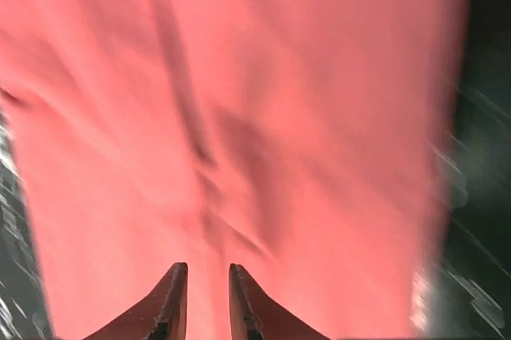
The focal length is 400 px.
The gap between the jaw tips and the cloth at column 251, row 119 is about 79 mm.
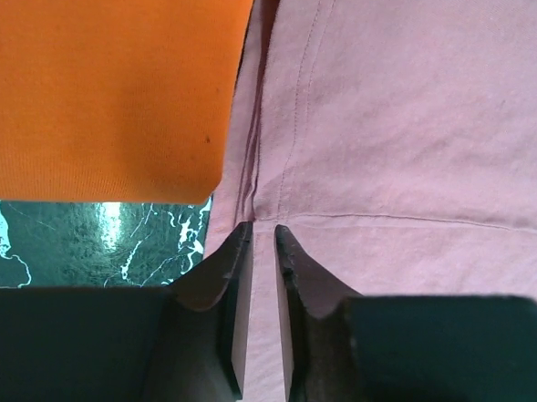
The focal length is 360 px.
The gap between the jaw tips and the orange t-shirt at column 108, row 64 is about 89 mm.
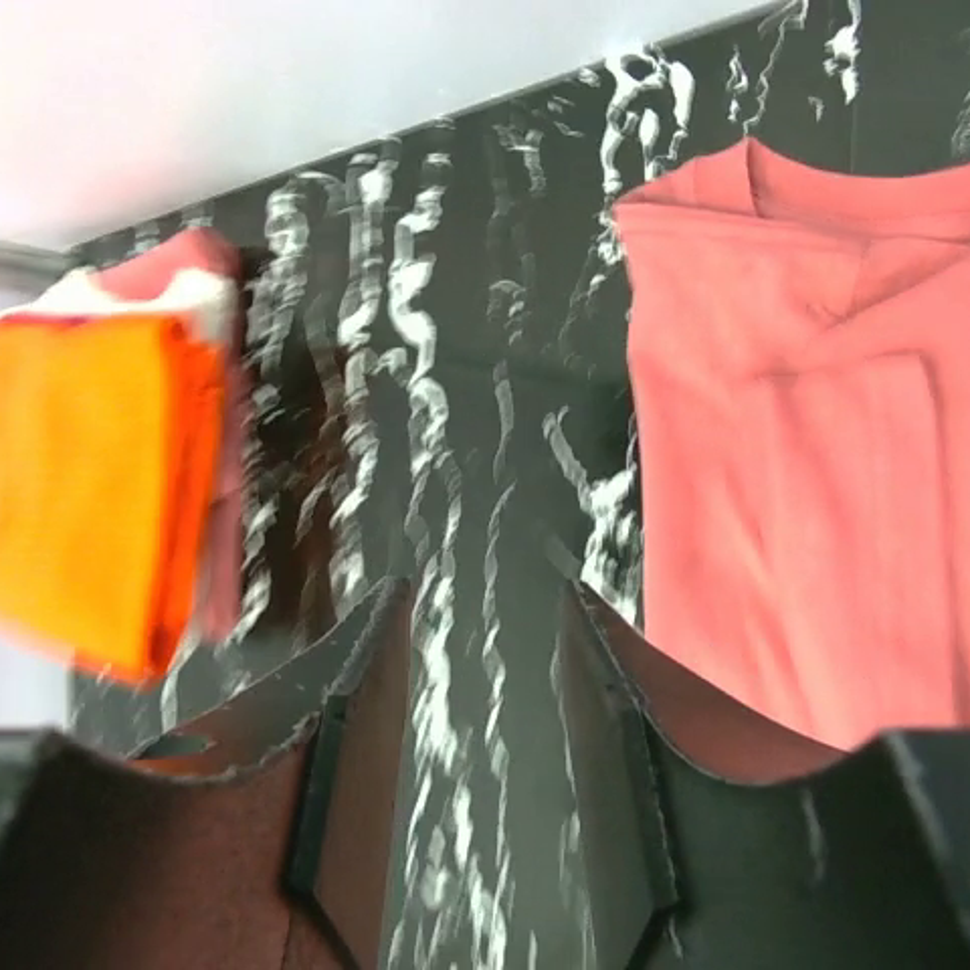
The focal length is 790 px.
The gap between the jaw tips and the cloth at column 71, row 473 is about 394 mm.
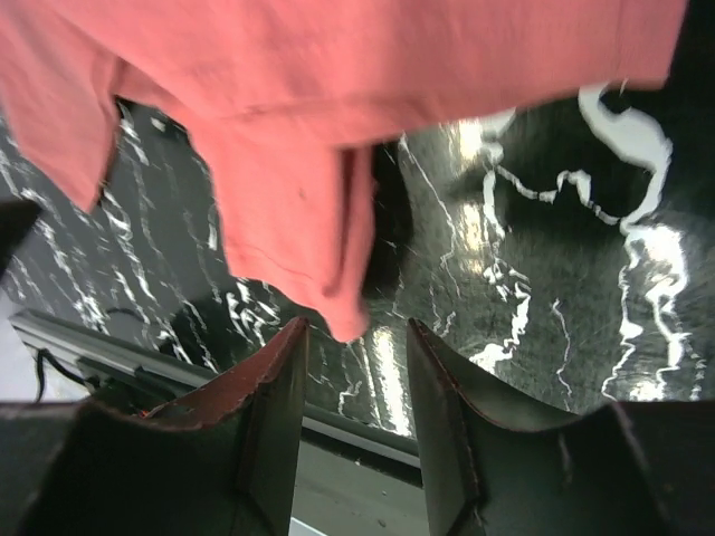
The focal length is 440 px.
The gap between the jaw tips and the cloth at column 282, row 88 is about 87 mm.
